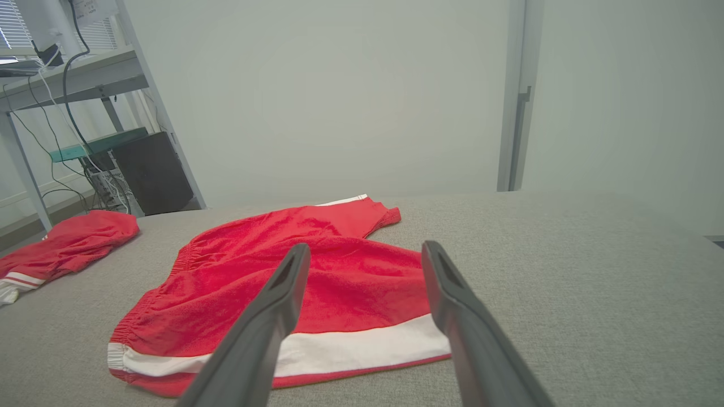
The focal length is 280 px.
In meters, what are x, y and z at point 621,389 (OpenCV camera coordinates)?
(0.170, 0.106, 0.173)

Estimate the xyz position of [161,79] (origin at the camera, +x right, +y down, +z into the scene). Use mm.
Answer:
(-563, -416, 771)

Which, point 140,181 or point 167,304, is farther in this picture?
point 140,181

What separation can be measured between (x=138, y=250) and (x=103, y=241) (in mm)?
61

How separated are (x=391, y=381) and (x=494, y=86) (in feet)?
2.228

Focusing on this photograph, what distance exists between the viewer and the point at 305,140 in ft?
2.568

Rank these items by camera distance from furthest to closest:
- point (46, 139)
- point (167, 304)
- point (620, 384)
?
1. point (46, 139)
2. point (167, 304)
3. point (620, 384)

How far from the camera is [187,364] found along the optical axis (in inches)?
8.64

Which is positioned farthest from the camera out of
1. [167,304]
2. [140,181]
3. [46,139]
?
[46,139]

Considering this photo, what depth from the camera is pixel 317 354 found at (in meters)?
0.218

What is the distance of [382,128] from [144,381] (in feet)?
2.221

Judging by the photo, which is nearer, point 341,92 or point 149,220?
point 149,220

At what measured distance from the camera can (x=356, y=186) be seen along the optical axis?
82.1 cm

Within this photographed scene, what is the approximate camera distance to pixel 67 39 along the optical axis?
836 mm

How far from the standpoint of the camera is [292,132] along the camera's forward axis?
777mm

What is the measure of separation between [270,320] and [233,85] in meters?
0.844

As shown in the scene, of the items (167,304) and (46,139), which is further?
(46,139)

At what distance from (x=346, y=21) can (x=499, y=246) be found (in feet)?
1.994

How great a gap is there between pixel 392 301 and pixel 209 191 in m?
0.898

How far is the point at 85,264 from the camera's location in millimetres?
408

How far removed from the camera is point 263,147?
0.816 metres

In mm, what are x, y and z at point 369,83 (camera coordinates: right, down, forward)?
(20, -352, 681)

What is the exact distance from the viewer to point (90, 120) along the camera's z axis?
2245 mm
